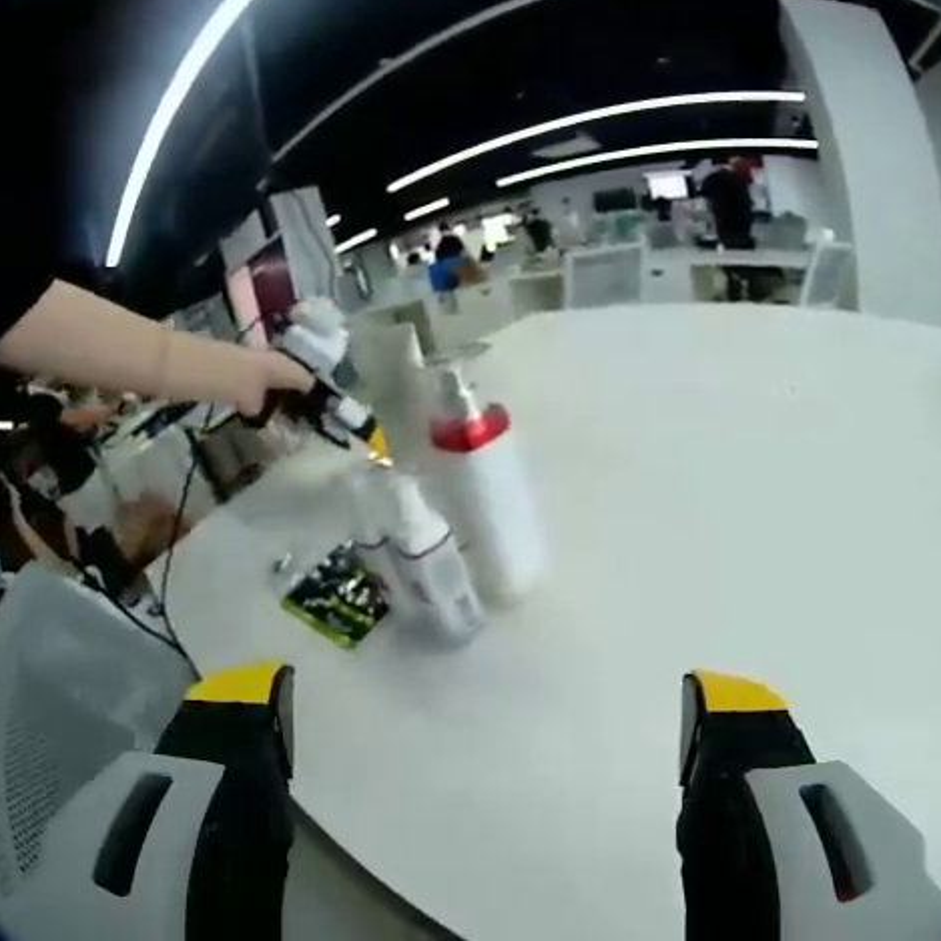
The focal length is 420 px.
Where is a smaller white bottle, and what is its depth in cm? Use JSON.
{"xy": [428, 554], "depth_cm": 21.5}
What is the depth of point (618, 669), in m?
0.205
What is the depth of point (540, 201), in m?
4.276
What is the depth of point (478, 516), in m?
0.235
